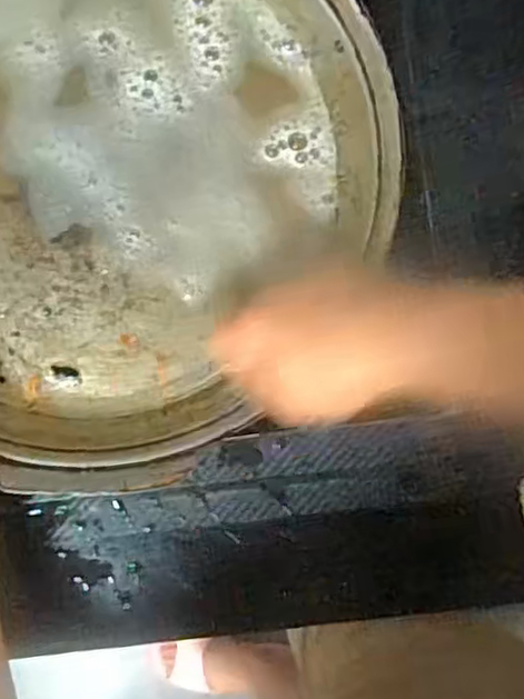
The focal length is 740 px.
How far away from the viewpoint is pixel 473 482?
0.433m

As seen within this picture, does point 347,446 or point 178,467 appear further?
point 347,446

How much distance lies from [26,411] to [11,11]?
0.833ft

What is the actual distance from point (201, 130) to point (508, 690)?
0.444 m

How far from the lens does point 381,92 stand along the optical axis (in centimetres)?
44.5

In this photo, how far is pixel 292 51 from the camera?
478mm

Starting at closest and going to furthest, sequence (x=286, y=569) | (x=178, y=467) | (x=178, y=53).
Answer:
(x=178, y=467) → (x=286, y=569) → (x=178, y=53)

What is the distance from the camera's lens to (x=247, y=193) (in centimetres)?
46.8

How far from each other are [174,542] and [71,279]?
17.3 centimetres

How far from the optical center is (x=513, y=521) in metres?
0.434

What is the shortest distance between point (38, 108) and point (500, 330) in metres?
0.306

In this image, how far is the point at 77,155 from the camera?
0.457m

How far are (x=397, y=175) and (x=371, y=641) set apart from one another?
38.6 centimetres

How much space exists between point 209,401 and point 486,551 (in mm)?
179

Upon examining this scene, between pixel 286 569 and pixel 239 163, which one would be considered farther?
pixel 239 163

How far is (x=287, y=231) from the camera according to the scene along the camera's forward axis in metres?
0.467

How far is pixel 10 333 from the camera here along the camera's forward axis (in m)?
0.439

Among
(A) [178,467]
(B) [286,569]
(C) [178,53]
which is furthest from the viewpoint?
(C) [178,53]

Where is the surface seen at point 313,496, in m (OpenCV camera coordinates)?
(0.028, 0.084, 0.427)

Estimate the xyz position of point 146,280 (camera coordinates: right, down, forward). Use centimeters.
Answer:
(-7.3, -4.3, 45.7)

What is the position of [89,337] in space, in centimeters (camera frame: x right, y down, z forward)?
(-10.7, -0.8, 44.8)

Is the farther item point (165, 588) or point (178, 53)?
point (178, 53)

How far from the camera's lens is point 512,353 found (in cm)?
34.6
